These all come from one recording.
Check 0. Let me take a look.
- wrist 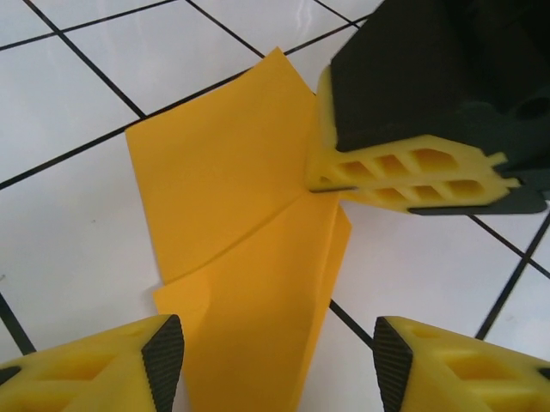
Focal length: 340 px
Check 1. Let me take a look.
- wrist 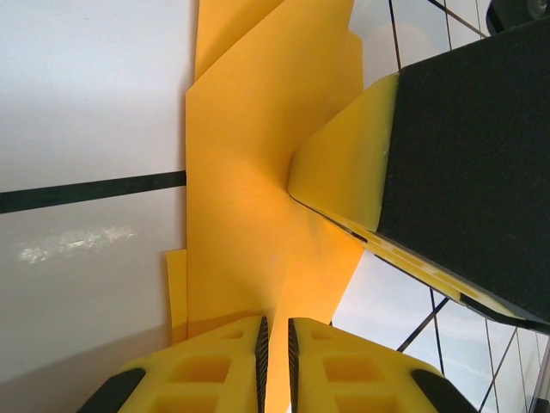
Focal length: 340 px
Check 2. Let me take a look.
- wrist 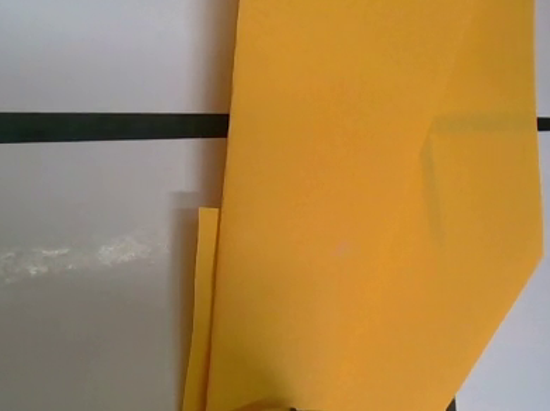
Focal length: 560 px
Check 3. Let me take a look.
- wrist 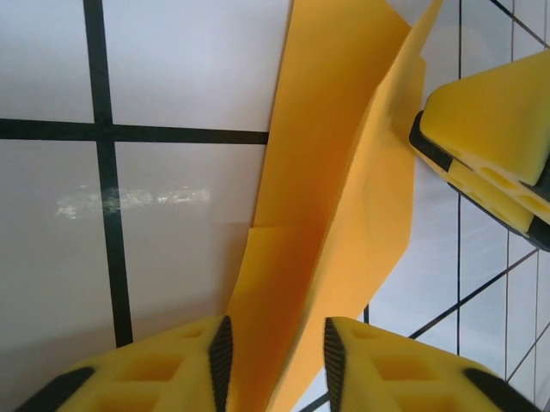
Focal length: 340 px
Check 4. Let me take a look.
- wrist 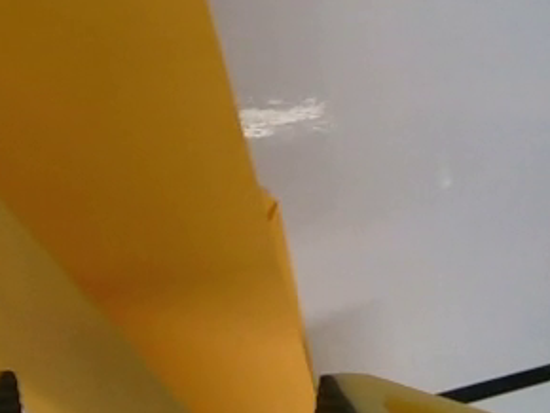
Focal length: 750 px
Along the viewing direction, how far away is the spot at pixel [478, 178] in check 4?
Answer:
Approximately 161 mm.
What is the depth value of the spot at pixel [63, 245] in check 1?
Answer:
Approximately 71 mm.
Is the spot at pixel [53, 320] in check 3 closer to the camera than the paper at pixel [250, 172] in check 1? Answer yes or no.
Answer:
Yes.
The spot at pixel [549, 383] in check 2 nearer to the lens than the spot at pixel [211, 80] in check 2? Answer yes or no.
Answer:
No.
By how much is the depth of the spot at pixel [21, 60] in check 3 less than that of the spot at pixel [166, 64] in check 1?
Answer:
23 mm.
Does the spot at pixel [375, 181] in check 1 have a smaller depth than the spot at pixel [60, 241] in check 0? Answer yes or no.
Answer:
Yes.
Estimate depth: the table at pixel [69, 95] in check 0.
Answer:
Approximately 194 mm.
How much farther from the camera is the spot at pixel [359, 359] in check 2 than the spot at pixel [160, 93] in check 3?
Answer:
24 mm.
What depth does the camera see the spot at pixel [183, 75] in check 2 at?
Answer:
Approximately 89 mm.
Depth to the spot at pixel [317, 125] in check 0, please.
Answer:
Approximately 107 mm.
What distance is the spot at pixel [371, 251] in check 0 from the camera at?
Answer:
Approximately 168 mm.
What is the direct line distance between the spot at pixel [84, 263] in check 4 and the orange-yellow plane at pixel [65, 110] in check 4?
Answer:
Approximately 24 mm.
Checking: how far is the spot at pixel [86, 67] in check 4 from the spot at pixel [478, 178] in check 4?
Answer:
Approximately 88 mm.
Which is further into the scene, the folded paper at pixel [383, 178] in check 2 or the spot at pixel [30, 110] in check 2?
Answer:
The folded paper at pixel [383, 178] in check 2.
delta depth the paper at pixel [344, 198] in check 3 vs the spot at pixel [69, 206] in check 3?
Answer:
Approximately 43 mm.
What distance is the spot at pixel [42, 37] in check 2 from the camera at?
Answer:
Approximately 77 mm.
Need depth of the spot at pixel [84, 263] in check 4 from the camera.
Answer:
Approximately 115 mm.
